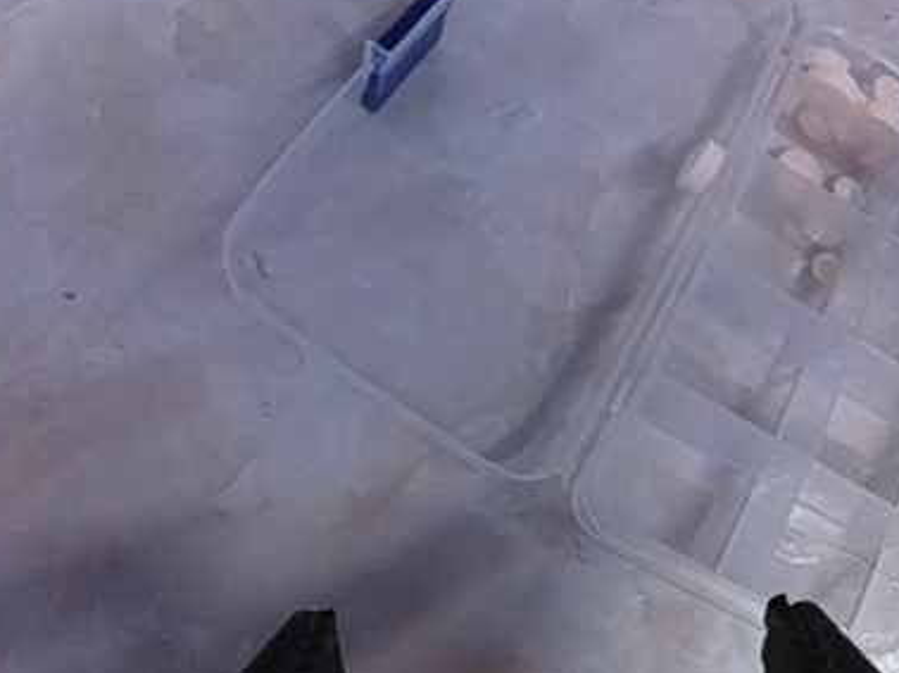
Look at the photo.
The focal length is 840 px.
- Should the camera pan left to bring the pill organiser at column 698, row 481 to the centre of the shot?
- no
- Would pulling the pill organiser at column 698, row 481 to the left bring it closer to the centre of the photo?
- yes
